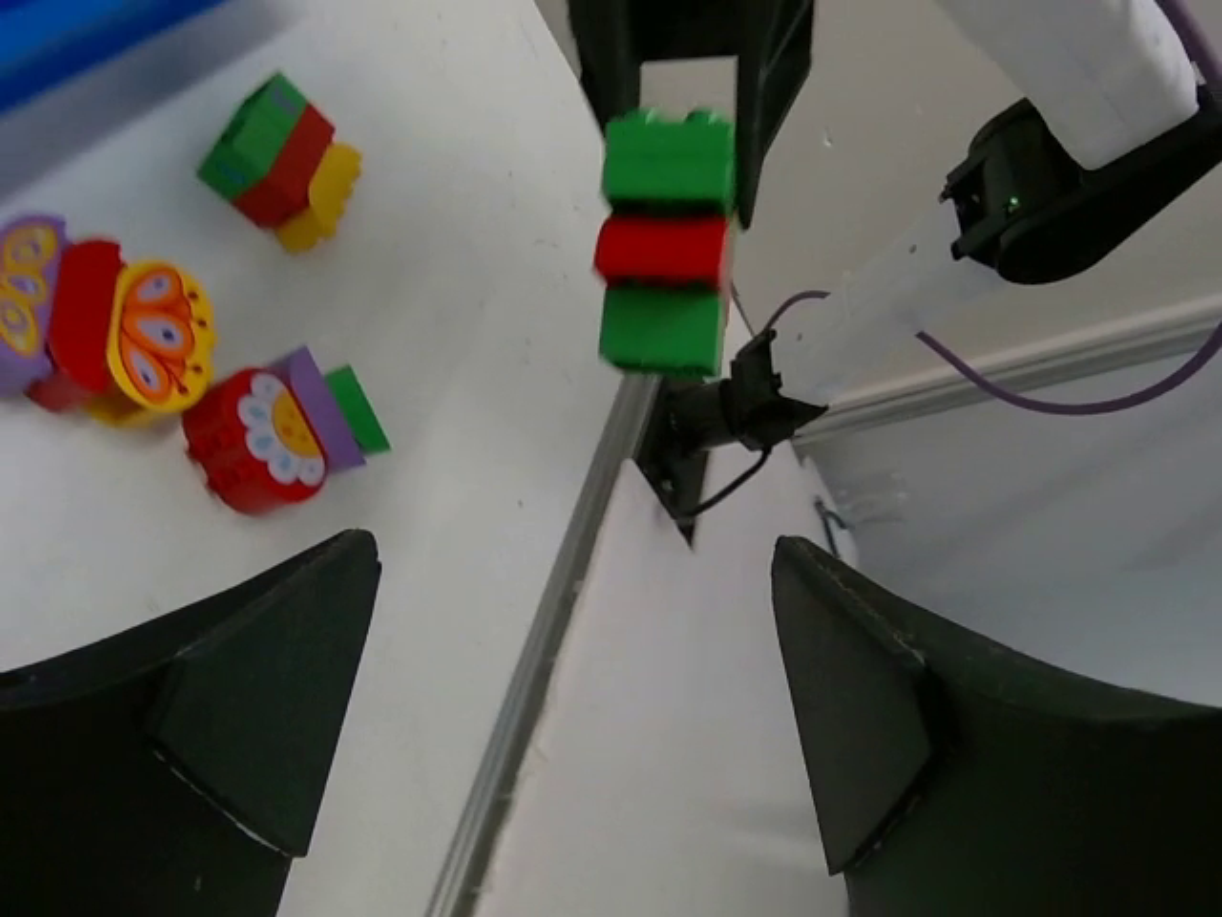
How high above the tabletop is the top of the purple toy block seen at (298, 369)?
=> 3.2 cm.
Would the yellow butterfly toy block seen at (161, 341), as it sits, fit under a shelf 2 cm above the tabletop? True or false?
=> False.
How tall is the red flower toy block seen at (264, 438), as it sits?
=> 3.2 cm.
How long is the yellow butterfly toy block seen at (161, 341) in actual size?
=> 6.6 cm.
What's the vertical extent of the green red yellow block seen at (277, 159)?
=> 3.2 cm.
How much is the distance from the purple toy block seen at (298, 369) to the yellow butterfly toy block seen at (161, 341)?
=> 6.3 cm.
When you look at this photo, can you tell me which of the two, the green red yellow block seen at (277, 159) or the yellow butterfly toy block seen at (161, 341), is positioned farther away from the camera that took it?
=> The green red yellow block.
